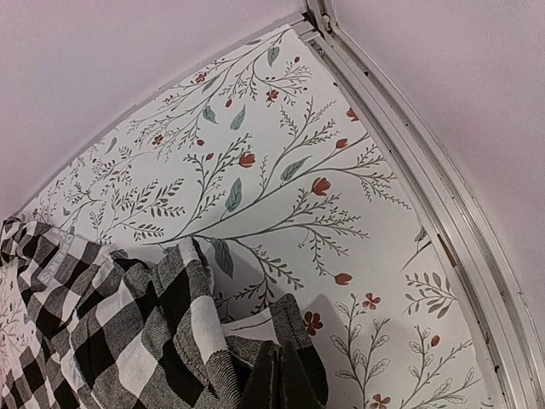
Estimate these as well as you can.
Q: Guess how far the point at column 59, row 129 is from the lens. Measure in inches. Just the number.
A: 13.7
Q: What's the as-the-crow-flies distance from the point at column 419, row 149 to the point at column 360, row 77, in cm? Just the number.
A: 11.8
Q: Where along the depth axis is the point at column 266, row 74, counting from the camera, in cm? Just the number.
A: 29.2
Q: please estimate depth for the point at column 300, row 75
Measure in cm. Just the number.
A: 27.6
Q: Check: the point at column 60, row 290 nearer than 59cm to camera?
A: Yep
